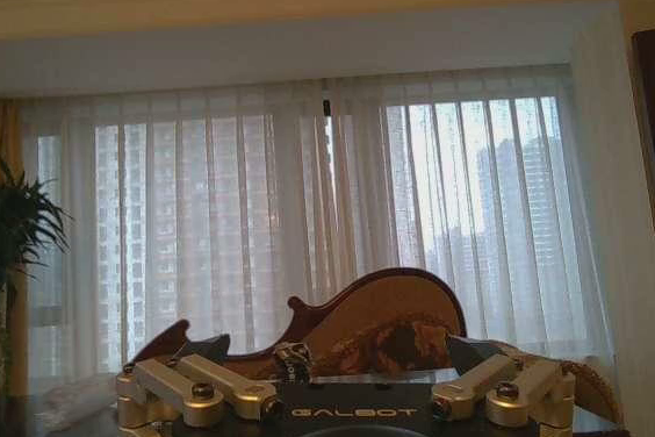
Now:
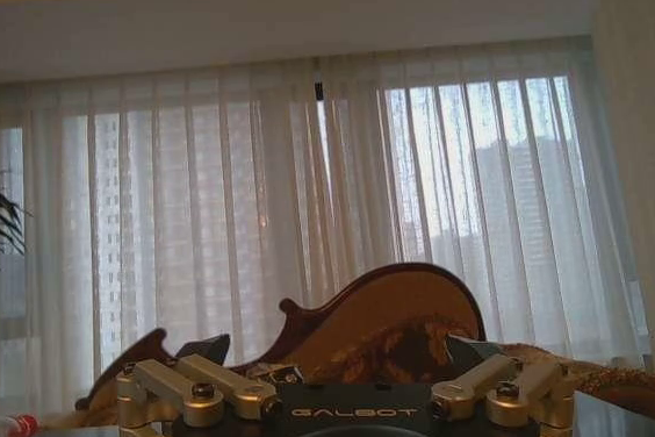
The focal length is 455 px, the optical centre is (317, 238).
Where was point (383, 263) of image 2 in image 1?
[380, 265]
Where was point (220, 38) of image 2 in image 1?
[239, 64]
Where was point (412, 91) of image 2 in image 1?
[412, 109]
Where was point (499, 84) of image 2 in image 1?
[491, 104]
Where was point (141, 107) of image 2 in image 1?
[165, 119]
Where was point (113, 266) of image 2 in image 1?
[139, 262]
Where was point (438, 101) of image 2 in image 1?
[435, 119]
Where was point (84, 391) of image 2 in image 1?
[111, 372]
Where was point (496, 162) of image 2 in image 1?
[486, 177]
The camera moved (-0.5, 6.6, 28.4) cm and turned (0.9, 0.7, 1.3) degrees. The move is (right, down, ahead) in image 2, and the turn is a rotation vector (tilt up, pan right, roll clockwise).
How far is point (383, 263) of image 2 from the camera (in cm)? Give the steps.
In image 1: (380, 265)
Lens distortion: small
Corrected for the turn = (380, 265) rotated by (-0.9, -0.7, -1.3) degrees = (375, 271)
Disparity in x = 375 - 383 = -8 px, too small to triangulate
Estimated depth ~ 251.7 cm
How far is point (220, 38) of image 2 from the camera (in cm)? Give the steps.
In image 1: (239, 64)
Lens distortion: small
Corrected for the turn = (239, 64) rotated by (-0.9, -0.7, -1.3) degrees = (230, 74)
Disparity in y = 74 - 38 = 36 px
Pixels from centre = 74 - 238 = -164 px
Depth = (focal length * move down - pixels from centre * move ahead) / disparity = (455 * 6.6 - (-164) * 28.4) / 36 = (3003 - (-4657.6)) / 36 = 7660.6 / 36 = 212.8 cm
